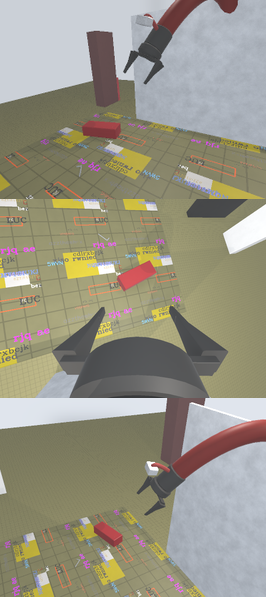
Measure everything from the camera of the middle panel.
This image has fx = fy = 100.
Depth estimate for the block seen at (136, 275), please. Report lengths in m. Digits only.
0.338
is the hex key seen at (103, 237) behind the spot at (48, 338) depth-wise
yes
Identify whichever of the spot at (232, 239) and the spot at (149, 251) lies farther from the camera.
spot at (232, 239)
Looking at this photo, what's the depth of the spot at (258, 285) in m? Digits only.
1.800
distance camera the spot at (206, 313)
Report lengths in m. Digits only.
1.439
Q: distance between the hex key seen at (103, 237) and the block seen at (136, 275) in m? Digits only.
0.180
